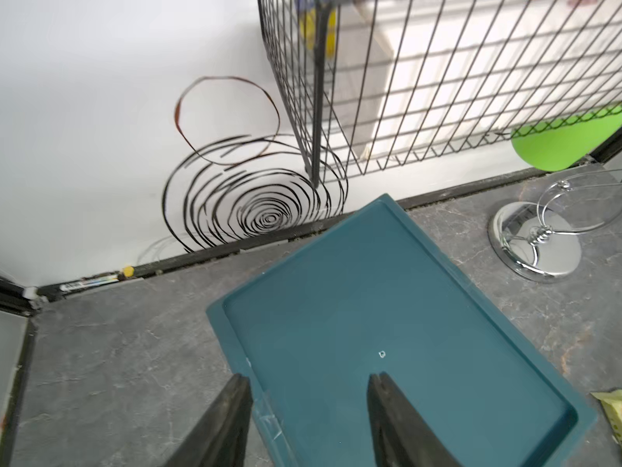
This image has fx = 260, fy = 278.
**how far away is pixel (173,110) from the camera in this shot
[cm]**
29.3 centimetres

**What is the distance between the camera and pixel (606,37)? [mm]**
129 millimetres

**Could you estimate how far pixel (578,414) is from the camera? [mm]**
166 millimetres

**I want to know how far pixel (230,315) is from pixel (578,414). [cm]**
23.8 centimetres

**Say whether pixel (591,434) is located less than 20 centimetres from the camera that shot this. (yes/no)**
No

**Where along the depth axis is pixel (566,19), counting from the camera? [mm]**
110 millimetres

